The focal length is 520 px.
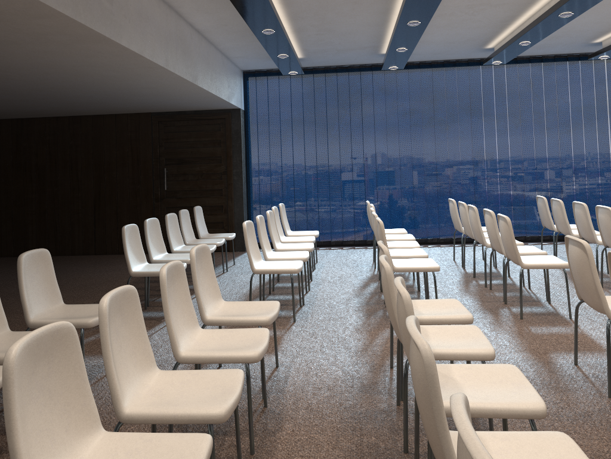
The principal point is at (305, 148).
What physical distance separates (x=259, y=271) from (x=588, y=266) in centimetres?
275

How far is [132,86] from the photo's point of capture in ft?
21.1

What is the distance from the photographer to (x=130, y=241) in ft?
17.1

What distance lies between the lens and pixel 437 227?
29.3 ft

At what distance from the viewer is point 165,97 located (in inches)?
293

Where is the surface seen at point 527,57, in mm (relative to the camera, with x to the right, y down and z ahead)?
(3784, -1546, 8903)

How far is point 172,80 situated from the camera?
6.06 meters

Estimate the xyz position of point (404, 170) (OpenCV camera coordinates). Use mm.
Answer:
(1709, 378, 8995)

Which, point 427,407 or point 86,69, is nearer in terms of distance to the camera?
point 427,407

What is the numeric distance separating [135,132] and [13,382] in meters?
7.99

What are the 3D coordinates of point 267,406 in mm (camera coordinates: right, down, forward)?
(-226, 1511, 3073)

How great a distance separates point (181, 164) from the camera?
9141 millimetres

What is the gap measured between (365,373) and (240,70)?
21.3ft

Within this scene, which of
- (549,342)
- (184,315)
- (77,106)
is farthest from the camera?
(77,106)

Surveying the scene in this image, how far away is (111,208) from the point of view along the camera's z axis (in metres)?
9.16

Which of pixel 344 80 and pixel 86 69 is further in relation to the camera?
pixel 344 80

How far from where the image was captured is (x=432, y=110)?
9018mm

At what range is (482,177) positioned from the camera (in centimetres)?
891

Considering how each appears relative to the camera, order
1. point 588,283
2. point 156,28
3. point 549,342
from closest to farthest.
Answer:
point 588,283 → point 549,342 → point 156,28

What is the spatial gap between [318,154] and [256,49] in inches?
91.1

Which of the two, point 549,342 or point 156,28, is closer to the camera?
point 549,342

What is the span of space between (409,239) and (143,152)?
5018 mm

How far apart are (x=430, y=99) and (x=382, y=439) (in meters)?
6.99
